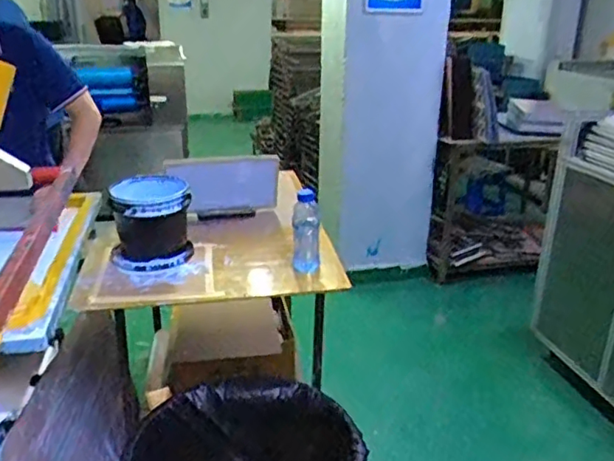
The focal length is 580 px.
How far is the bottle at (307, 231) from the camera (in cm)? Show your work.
Opposite edges: (305, 187), (305, 273)
True span ≈ 22.1 cm
Apparent span = 273 − 187 = 86 px
Distance from the camera = focal length × true span / apparent span = 580 × 22.1 / 86 = 149.0 cm
